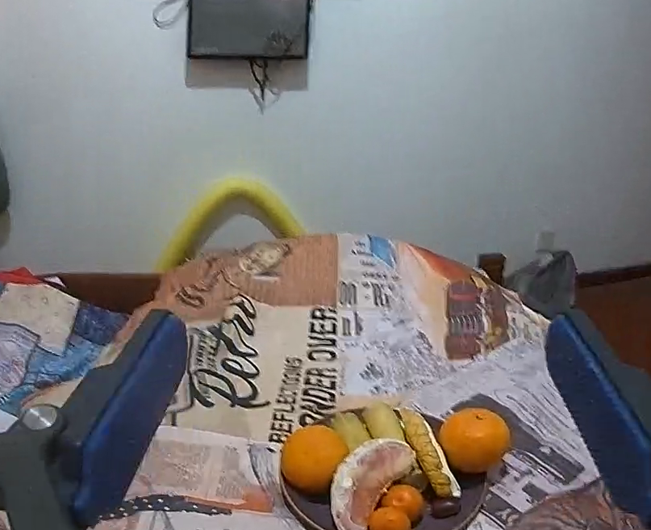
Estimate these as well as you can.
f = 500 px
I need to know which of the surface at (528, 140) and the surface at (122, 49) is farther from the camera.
The surface at (528, 140).

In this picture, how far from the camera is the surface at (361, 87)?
Around 1.63 m.

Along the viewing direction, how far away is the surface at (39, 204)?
Around 1.61 m.

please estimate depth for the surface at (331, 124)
Around 1.67 m.

